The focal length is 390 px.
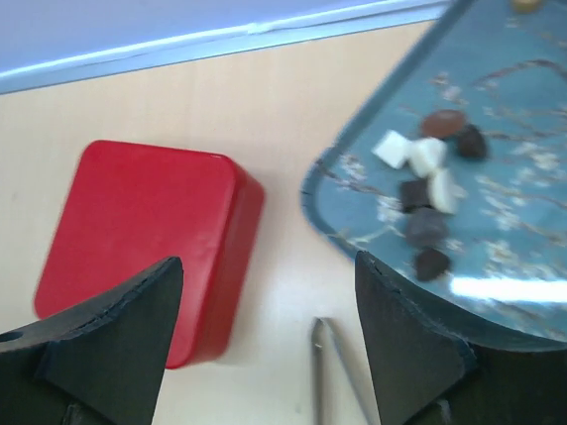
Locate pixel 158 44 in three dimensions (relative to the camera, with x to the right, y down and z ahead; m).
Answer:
(-0.159, -0.213, 0.492)

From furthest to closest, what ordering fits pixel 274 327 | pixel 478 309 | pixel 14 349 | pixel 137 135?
pixel 137 135, pixel 274 327, pixel 478 309, pixel 14 349

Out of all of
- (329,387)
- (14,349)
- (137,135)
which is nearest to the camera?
(14,349)

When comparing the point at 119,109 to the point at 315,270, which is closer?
the point at 315,270

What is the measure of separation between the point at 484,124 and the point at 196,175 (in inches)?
9.94

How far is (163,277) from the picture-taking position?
12.5cm

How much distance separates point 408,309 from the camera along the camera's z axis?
3.57 inches

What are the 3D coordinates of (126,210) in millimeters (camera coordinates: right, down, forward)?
(-143, -2, 354)

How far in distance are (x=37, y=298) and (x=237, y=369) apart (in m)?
0.200

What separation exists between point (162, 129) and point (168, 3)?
0.456 feet

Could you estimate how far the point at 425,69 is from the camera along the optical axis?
0.367m

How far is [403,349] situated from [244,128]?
357 millimetres

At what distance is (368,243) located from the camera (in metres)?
0.345

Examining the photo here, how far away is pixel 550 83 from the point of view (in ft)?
1.079

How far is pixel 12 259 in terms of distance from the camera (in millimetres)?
475

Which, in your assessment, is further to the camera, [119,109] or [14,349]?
[119,109]

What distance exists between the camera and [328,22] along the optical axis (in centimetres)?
42.6

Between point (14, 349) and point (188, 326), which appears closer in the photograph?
point (14, 349)

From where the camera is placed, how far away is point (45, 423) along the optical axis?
0.064m

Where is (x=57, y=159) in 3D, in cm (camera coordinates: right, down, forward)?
(-28.7, -6.8, 49.3)

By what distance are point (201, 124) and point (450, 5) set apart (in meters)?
0.275

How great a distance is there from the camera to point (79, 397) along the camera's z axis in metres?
0.074

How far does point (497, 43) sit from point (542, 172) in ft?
0.423
